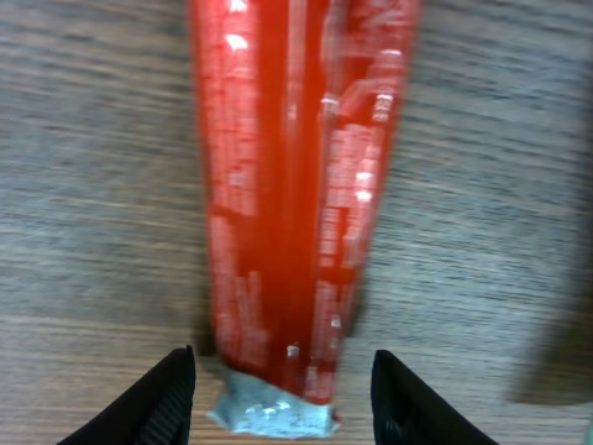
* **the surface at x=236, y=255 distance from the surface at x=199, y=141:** 1 inch
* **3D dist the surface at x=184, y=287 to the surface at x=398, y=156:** 2 inches
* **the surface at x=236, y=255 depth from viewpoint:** 3 inches
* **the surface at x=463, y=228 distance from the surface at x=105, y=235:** 3 inches
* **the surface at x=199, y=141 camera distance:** 3 inches
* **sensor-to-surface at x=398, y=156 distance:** 3 inches
